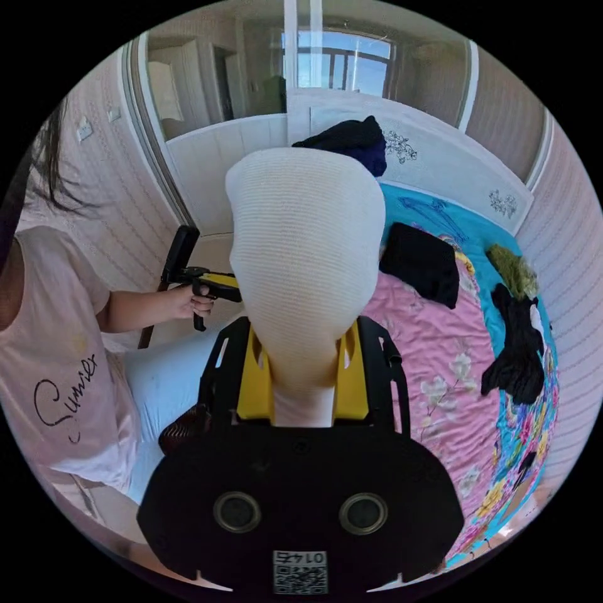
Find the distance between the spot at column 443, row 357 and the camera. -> 41.4 cm
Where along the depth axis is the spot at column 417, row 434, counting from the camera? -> 33.7 cm
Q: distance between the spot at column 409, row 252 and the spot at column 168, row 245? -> 166.7 cm
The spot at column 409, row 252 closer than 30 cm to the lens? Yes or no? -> no
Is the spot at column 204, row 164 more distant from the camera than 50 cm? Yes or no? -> yes
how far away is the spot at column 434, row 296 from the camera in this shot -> 45.8 cm
